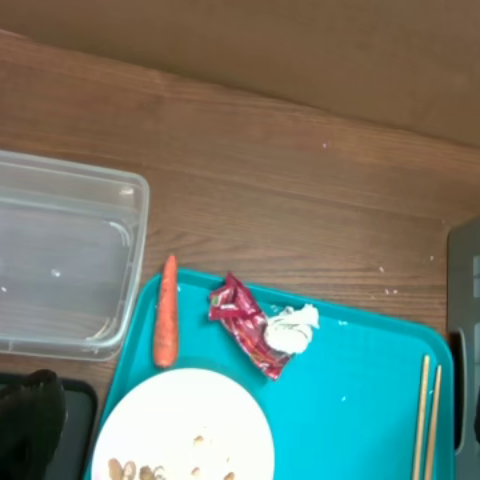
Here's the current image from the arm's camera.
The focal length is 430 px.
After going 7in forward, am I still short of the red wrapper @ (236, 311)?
yes
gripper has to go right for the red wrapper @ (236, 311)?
no
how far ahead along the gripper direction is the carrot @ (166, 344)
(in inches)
roughly 12in
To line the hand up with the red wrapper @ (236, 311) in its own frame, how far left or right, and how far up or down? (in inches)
left by 2in, then down by 9in
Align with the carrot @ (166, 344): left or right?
left
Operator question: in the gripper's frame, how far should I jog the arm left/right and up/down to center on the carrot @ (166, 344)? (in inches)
left by 5in, then down by 9in
